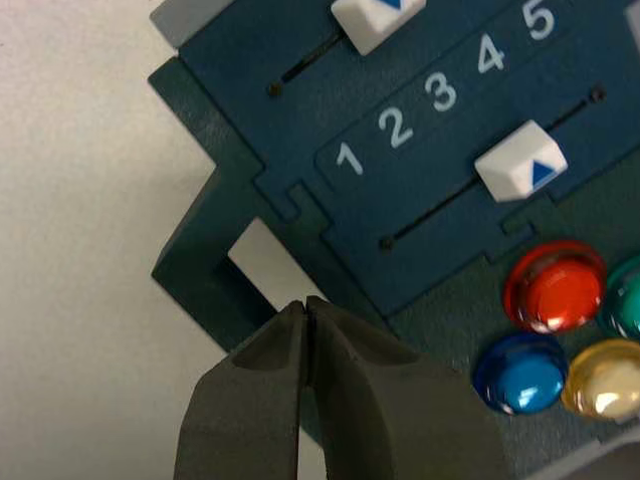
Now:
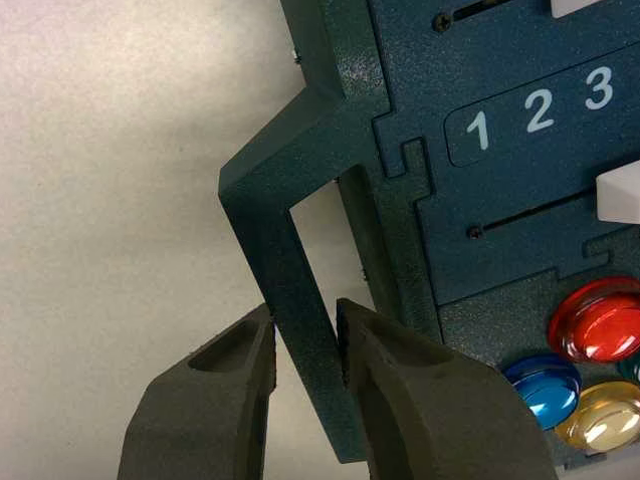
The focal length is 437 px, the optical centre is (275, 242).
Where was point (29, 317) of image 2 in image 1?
out of view
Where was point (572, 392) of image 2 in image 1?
moved
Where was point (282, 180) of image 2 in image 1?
moved
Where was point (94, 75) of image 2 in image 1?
out of view
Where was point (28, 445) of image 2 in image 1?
out of view
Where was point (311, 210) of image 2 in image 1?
hidden
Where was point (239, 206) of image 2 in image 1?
moved
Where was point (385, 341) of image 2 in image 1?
on the gripper
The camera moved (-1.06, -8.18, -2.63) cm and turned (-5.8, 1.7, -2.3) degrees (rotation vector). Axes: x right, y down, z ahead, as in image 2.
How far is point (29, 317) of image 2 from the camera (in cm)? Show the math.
Match in image 1: out of view, so can't triangulate
Estimated depth ≈ 22.9 cm
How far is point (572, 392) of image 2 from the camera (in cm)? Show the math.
Match in image 1: it moved, so can't triangulate
Estimated depth ≈ 14.7 cm
